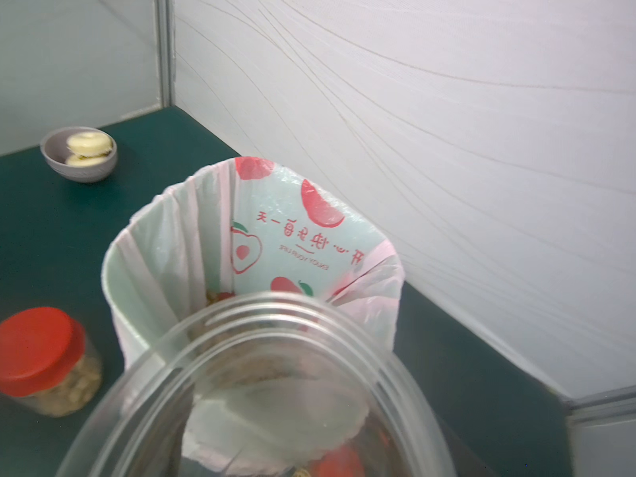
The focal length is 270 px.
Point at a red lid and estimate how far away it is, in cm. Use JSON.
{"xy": [32, 348], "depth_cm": 24.8}
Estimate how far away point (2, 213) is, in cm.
45.8
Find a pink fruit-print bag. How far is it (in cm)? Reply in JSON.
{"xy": [244, 229], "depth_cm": 33.1}
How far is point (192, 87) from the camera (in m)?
0.77
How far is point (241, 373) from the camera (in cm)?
13.1
